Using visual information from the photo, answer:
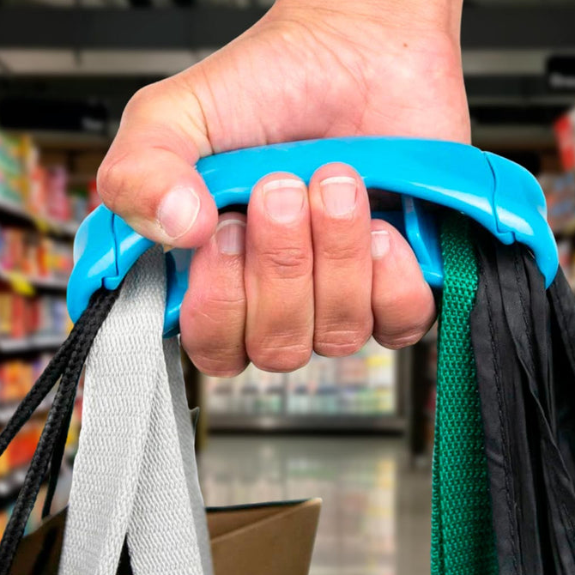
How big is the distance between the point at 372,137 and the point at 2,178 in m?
4.58

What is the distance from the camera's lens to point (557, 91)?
756cm

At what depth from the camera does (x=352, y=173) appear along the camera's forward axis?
0.63 metres

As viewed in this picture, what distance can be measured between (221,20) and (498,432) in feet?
25.0

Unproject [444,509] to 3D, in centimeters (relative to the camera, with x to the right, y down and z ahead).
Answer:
(12, 17, 63)

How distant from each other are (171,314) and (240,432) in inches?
478

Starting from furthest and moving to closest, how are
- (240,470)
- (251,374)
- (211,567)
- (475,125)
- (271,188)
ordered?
(251,374), (475,125), (240,470), (211,567), (271,188)

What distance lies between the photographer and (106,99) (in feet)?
35.0

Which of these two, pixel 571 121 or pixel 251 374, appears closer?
pixel 571 121

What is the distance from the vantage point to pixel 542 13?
777 cm

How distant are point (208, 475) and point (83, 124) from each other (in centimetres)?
378

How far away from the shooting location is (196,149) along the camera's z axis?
0.76 meters

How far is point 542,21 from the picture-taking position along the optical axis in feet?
25.5

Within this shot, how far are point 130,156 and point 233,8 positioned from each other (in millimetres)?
7606

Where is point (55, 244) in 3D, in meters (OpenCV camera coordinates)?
(-1.78, -0.33, 6.45)

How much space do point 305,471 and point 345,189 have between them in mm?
8383

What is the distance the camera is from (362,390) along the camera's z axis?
1274 cm

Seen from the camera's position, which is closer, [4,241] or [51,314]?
[4,241]

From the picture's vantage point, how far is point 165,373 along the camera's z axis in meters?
0.68

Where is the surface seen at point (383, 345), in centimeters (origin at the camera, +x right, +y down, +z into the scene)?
(9, 5, 79)

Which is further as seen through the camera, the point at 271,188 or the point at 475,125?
the point at 475,125

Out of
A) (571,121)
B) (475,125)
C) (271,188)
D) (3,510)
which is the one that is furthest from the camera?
(475,125)

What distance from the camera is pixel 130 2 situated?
911 centimetres
